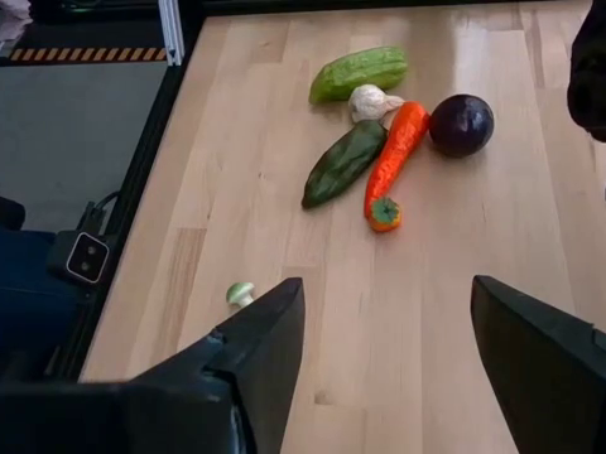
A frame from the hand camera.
How wide do my fingers need to spread to hold the eggplant at column 462, row 119 in centimeters? No need to be exact. 7
